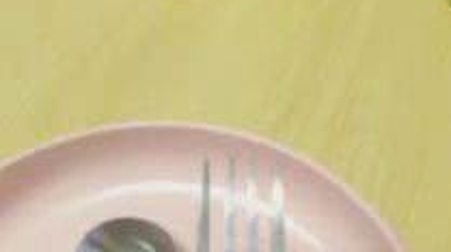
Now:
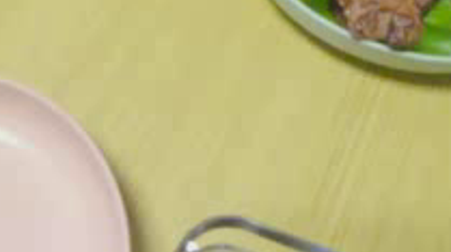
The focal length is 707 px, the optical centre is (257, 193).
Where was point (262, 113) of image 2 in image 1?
out of view
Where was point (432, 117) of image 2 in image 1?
out of view
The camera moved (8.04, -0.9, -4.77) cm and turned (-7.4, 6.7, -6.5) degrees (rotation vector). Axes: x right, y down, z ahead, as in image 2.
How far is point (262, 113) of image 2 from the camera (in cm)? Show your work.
In image 1: out of view, so can't triangulate
Depth by eye ~ 36.2 cm
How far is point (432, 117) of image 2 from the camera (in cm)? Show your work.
In image 1: out of view, so can't triangulate
Depth by eye ~ 37.1 cm
